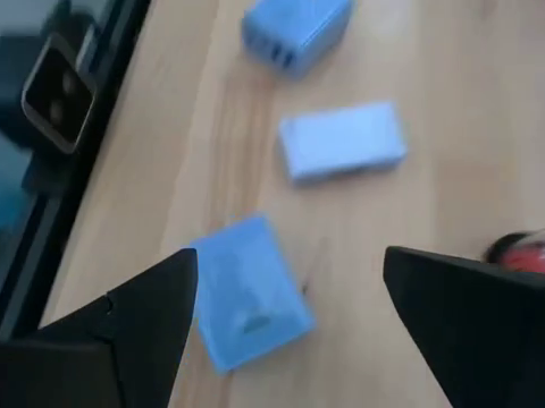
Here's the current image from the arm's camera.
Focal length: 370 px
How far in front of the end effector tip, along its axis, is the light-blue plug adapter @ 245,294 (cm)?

approx. 3.6 cm

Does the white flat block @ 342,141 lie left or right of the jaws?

right

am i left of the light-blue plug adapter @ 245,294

no

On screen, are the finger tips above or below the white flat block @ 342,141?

below

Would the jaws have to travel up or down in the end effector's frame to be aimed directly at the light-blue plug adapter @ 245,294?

down

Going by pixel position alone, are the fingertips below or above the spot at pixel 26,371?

above

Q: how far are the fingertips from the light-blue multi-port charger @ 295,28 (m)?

approx. 0.155 m

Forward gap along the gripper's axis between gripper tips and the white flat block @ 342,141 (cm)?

approx. 9.9 cm

